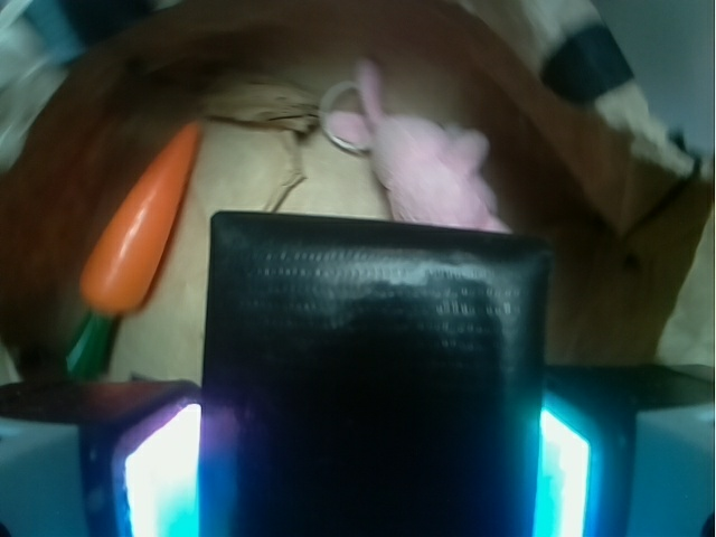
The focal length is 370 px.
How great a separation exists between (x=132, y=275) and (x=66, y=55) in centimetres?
9.8

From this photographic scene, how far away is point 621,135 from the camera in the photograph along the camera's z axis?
0.072 m

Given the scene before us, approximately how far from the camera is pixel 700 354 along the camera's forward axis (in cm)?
6.8

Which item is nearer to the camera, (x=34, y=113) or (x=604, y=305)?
(x=34, y=113)

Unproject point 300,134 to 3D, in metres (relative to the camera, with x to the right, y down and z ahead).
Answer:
(-0.020, -0.070, 0.184)

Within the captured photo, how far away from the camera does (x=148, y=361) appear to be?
18.3cm

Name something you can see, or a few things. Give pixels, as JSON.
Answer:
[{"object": "black box", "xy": [375, 368]}]

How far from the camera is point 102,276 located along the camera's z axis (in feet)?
0.535

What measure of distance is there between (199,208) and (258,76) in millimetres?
70

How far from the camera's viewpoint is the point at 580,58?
0.078 meters

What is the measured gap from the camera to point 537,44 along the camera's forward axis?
8.5 cm

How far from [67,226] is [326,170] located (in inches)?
5.51

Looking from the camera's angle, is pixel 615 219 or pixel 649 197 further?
pixel 615 219

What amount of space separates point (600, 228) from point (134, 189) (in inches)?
8.38

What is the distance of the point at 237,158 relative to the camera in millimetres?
184

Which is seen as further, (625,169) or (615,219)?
(615,219)

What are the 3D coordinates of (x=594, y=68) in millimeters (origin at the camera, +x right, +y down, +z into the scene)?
(57, -46, 76)

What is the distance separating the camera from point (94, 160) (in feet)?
0.607
